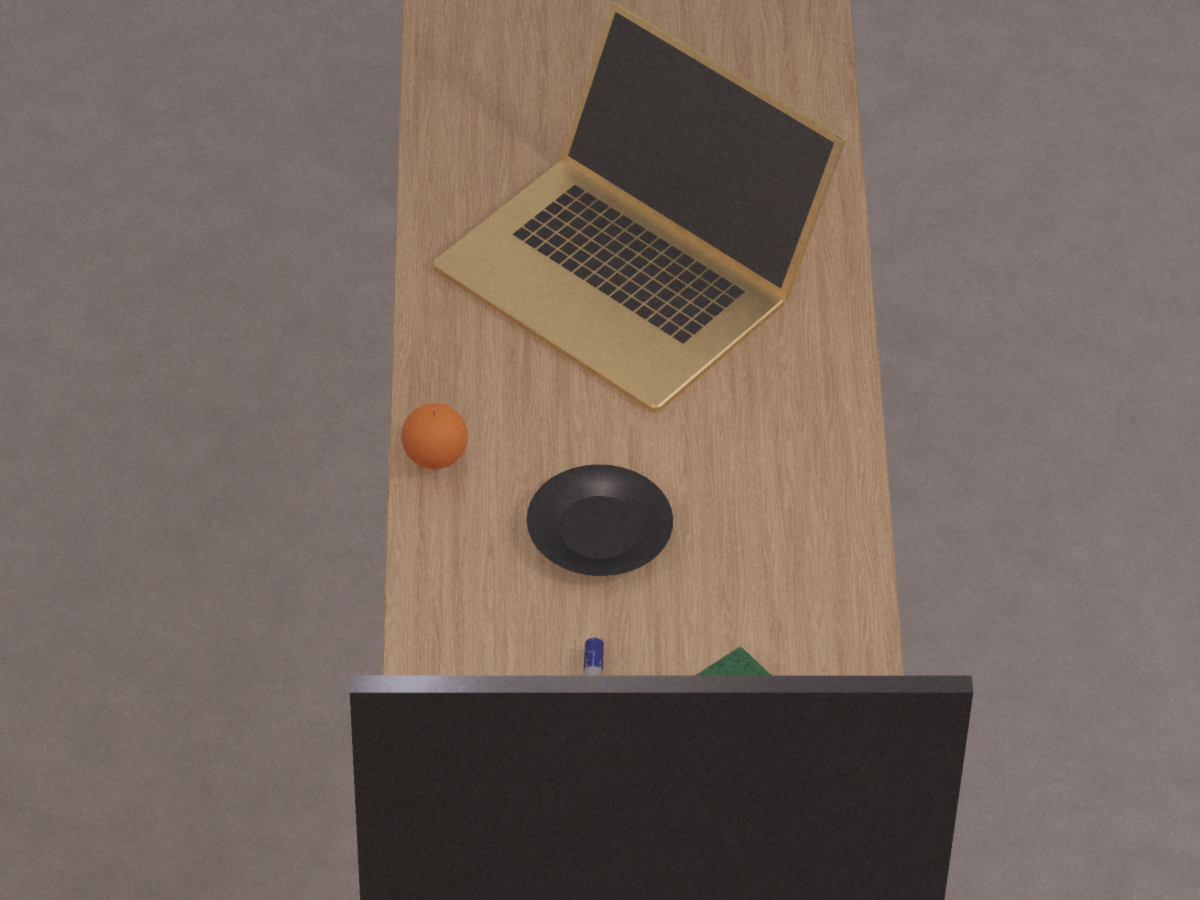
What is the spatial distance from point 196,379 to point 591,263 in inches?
49.47

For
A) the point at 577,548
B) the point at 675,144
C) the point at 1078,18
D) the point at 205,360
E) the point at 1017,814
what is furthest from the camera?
the point at 1078,18

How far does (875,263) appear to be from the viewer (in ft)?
19.559

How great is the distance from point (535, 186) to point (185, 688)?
103.2 cm

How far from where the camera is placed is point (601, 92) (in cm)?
472.9

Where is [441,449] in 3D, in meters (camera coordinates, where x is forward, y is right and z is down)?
(4.429, -0.176, -0.001)

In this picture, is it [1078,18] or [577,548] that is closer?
[577,548]

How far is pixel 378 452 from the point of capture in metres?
5.698

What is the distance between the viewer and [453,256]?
4.679 m

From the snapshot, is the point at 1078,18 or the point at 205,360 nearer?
the point at 205,360

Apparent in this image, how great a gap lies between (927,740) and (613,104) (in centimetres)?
120.0

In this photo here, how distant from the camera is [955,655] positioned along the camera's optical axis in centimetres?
547.0

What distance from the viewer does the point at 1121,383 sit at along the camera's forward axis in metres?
5.809

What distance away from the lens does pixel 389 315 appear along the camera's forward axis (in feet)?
19.276

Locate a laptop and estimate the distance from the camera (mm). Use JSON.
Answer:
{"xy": [655, 217], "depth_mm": 4725}

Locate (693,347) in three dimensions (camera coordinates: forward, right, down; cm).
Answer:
(458.9, 10.7, -11.8)

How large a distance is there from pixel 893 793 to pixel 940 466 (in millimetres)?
1891

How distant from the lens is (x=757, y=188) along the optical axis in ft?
15.181
